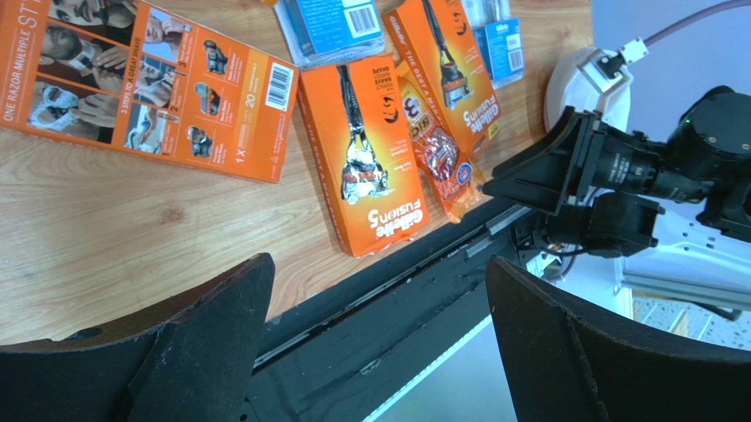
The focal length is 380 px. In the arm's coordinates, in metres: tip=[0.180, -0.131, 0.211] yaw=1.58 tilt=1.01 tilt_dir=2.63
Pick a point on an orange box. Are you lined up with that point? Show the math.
Orange box: pixel (350, 103)
Spot straight below the gripper: (225, 227)
Gap right in the picture ≈ 0.104 m
Gap up in the picture ≈ 0.111 m
Picture right, in the arm's axes = (cos(yaw), sin(yaw)) = (cos(1.58), sin(1.58)) = (-0.009, 1.000)
Picture up, in the arm's axes = (-sin(yaw), cos(yaw)) = (-1.000, -0.009)
Move = gap right * picture right + gap up * picture up = 0.104 * (-0.009, 1.000) + 0.111 * (-1.000, -0.009) = (-0.112, 0.103) m
New position = tip + move = (0.180, -0.131) + (-0.112, 0.103) = (0.068, -0.028) m
Length of the move = sqrt((-0.112)^2 + 0.103^2) = 0.152 m
Lined up (within 0.02 m)? 0.152 >= 0.02, so no
